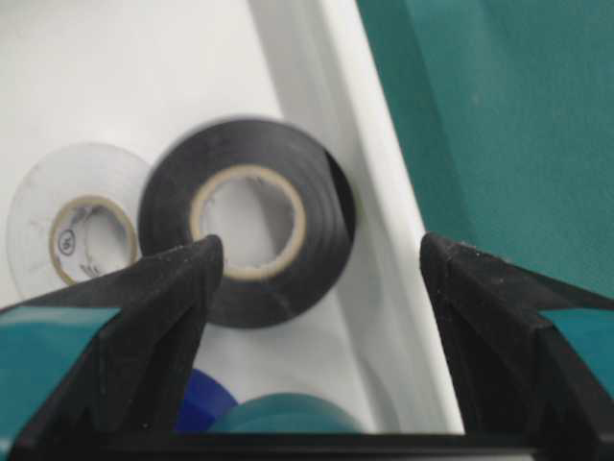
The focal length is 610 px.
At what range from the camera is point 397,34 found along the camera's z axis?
0.689ft

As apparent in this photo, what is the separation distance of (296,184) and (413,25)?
69mm

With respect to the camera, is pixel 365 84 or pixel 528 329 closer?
pixel 528 329

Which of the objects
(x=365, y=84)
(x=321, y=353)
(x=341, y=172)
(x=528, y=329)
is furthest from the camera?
(x=321, y=353)

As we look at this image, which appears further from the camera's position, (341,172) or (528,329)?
(341,172)

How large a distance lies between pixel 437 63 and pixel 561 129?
4.6 centimetres

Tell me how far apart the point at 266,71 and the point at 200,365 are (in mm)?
115

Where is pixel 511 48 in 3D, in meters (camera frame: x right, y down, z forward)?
(0.071, -0.059, 0.201)

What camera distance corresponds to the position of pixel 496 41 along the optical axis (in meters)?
0.202

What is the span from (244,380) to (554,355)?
0.162m

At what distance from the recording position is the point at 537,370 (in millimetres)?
89

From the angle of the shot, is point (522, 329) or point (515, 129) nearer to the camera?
point (522, 329)

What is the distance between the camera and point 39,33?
0.246 meters

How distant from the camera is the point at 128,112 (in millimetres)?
238

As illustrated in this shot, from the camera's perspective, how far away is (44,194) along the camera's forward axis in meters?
0.224

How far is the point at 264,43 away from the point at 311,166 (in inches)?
2.23

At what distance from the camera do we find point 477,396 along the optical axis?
126 millimetres

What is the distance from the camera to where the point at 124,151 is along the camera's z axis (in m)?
0.220

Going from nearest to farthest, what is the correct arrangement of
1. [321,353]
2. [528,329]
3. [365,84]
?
[528,329] < [365,84] < [321,353]

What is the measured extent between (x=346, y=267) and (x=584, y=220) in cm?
8.1

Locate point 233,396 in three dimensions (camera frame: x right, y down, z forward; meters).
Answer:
(-0.025, 0.065, 0.234)

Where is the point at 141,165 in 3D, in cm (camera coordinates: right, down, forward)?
(-5.7, -2.2, 22.1)

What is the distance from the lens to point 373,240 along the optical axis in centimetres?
20.8
